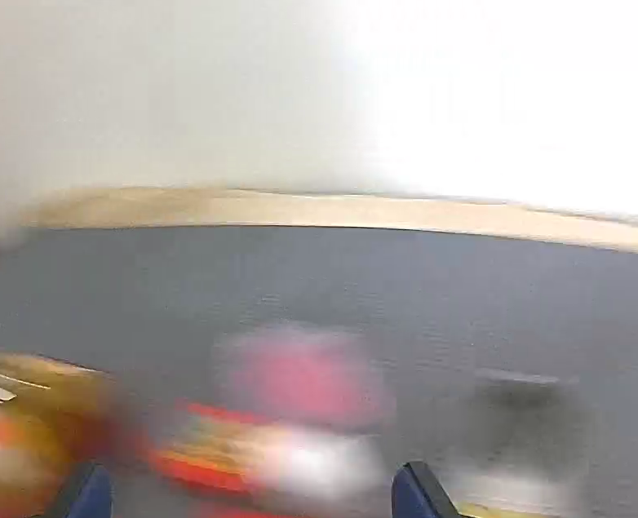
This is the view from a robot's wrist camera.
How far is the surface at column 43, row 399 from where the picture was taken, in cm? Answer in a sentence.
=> The depth of the surface at column 43, row 399 is 22.0 cm.
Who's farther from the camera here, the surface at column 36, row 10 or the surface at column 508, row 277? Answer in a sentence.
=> In this photo, of the surface at column 36, row 10 and the surface at column 508, row 277, the more distant one is the surface at column 36, row 10.
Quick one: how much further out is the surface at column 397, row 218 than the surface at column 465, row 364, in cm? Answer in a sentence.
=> The surface at column 397, row 218 is more remote from the camera than the surface at column 465, row 364 by 14.6 cm.
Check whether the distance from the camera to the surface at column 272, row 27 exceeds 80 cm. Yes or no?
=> no
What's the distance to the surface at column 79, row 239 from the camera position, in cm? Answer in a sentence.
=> Along the camera's viewing axis, the surface at column 79, row 239 is 45.1 cm out.
